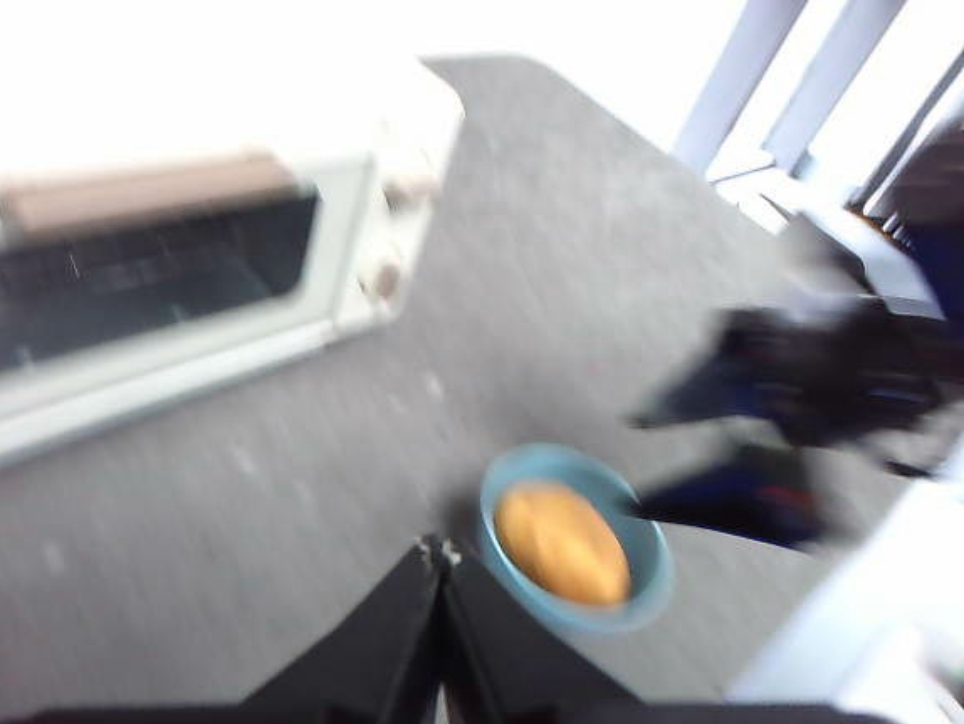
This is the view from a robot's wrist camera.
**Give me the longest visible dimension of the potato. Give it in metres.**
Approximately 0.095 meters.

**How far is the blue bowl from where the picture was taken (metres)?**
Looks like 0.508 meters.

